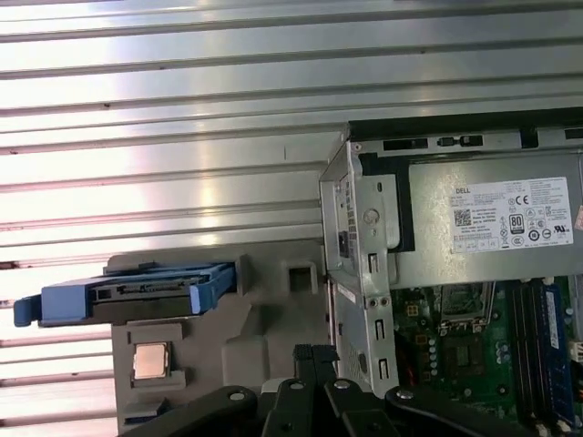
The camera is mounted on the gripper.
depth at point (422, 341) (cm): 35.6
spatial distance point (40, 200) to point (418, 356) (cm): 42.0
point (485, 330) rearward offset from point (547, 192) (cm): 13.6
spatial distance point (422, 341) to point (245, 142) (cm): 27.1
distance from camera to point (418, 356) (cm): 35.6
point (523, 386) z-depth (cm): 35.6
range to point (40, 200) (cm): 37.7
